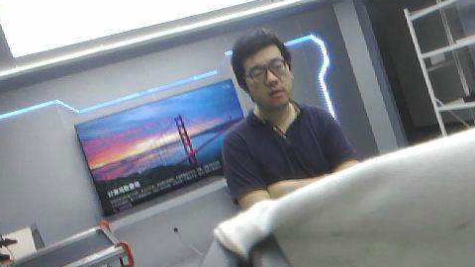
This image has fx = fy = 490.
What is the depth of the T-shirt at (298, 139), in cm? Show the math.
True span ≈ 40.8 cm
Endpoints: (224, 161), (339, 127)
Span in the image = √((339 − 224)² + (161 − 127)²) = 120 px
Depth = focal length × true span / span in the image = 490 × 40.8 / 120 = 166.6 cm
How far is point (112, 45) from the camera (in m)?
5.511
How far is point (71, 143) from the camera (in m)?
5.216
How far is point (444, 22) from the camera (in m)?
5.420
